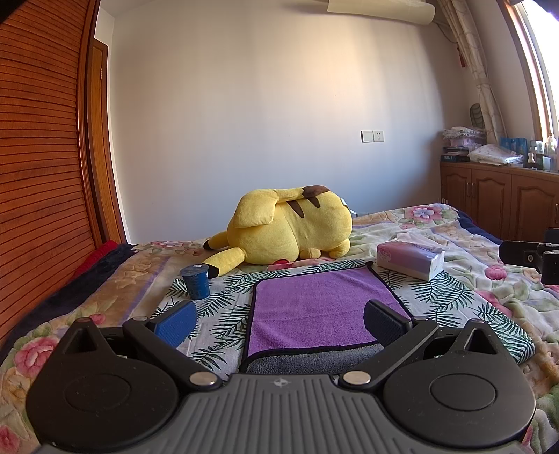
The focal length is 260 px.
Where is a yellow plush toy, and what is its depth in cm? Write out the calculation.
Pixel: (272, 226)
Edge pixels: (269, 188), (280, 259)
Size in the image = √((280 − 269)² + (259 − 188)²) = 72 px
Real size ≈ 21.0 cm
Depth = focal length × real size / size in the image = 260 × 21.0 / 72 = 75.8 cm
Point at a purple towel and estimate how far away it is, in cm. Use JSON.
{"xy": [305, 311], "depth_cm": 46.1}
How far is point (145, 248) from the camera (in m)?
0.90
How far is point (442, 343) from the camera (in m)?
0.08
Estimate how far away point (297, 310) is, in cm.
46.7
